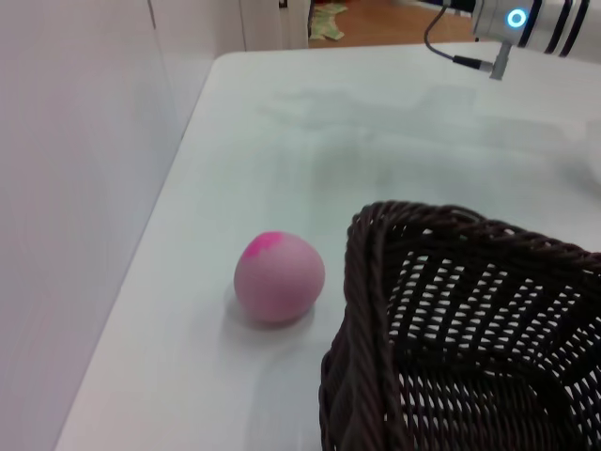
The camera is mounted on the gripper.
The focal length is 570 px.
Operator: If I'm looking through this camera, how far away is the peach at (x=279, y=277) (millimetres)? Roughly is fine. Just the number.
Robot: 386
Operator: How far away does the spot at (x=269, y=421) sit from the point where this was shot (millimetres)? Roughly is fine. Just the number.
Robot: 369
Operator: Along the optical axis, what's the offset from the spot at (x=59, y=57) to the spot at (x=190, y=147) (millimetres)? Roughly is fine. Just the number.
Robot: 252
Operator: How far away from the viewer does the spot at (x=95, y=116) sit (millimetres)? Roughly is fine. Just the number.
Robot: 413
